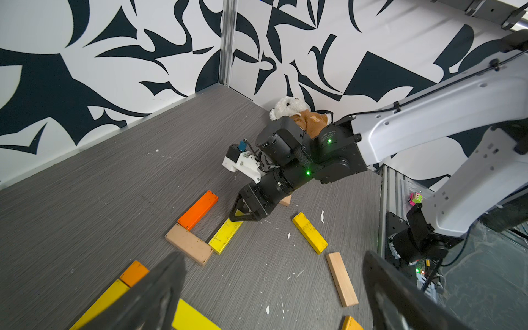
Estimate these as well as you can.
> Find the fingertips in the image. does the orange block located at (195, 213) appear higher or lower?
higher
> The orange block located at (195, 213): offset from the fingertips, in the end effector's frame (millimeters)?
left 155; down 185; forward 236
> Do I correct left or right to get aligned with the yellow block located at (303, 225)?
right
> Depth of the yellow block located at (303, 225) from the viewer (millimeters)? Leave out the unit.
438
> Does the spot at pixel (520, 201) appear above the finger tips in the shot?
yes
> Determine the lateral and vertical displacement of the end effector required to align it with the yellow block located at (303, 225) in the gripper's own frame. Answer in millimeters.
right 83; down 241
